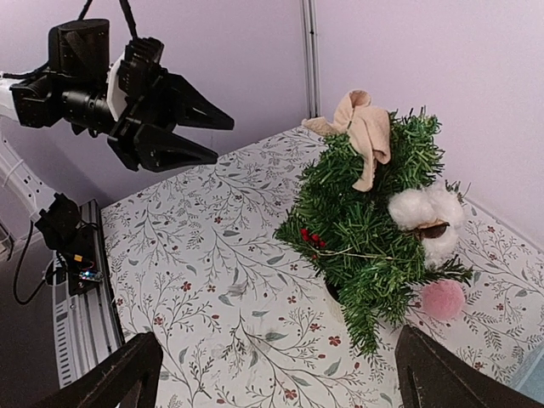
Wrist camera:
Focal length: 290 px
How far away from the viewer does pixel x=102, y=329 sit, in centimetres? 39.6 centimetres
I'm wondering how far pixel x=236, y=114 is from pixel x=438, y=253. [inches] 28.1 inches
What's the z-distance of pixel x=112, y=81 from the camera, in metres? 0.189 metres
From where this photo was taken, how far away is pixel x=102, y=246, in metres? 0.554 metres
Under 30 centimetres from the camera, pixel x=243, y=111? no
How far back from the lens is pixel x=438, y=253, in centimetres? 20.0 centimetres
